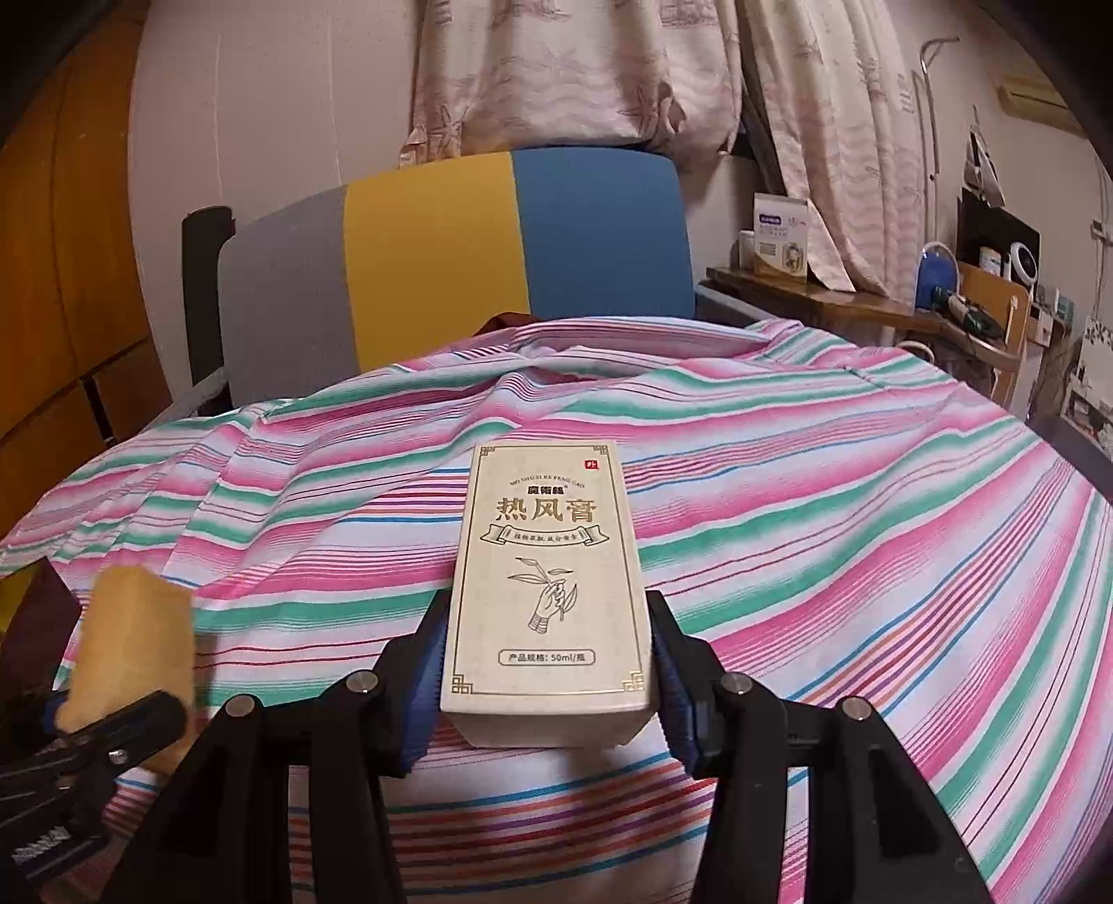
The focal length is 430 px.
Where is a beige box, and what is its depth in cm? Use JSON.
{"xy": [547, 657], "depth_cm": 9.6}
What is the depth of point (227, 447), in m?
0.337
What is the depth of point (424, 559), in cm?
21.1
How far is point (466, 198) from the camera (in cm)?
73.5
